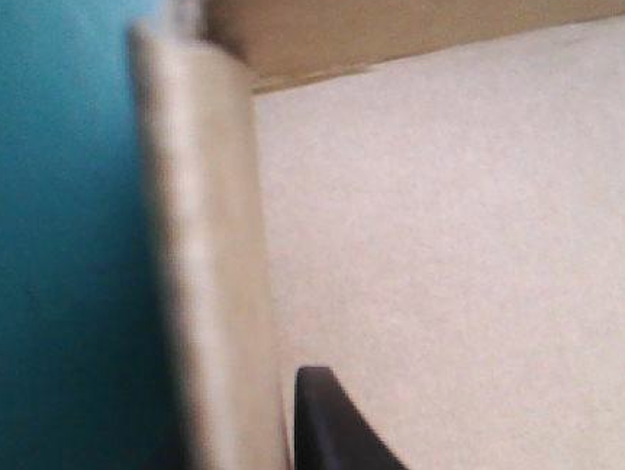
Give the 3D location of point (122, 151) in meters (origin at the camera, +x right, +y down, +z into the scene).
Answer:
(-0.036, -0.016, 0.133)

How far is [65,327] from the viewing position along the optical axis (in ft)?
0.444

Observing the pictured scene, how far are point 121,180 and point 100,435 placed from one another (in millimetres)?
51

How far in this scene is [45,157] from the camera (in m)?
0.131

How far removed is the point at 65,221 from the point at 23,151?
0.049 feet

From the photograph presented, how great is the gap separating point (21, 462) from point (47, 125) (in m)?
0.067

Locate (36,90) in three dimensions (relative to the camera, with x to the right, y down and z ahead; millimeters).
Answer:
(-50, -26, 128)

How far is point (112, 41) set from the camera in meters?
0.129

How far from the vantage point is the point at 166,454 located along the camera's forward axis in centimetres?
8.7

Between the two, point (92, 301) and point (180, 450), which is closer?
point (180, 450)

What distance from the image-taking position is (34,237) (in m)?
0.132

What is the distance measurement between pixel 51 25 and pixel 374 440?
0.300ft

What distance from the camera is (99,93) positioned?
0.131 metres

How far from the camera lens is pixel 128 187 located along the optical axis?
0.135 m

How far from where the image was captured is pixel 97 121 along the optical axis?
131mm

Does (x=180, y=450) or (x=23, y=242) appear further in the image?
(x=23, y=242)

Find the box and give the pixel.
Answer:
(489,248)
